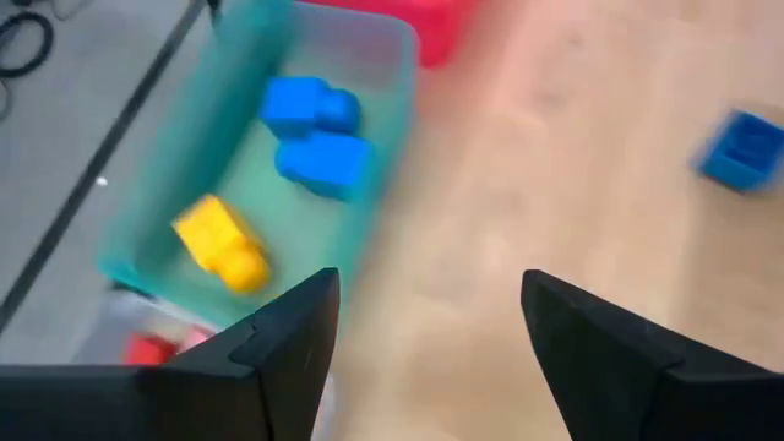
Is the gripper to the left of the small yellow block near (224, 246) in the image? no
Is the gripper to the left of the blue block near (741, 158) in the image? yes
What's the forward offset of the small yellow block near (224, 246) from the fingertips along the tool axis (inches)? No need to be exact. approximately 5 in
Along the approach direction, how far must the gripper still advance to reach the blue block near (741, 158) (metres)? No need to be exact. approximately 0.12 m
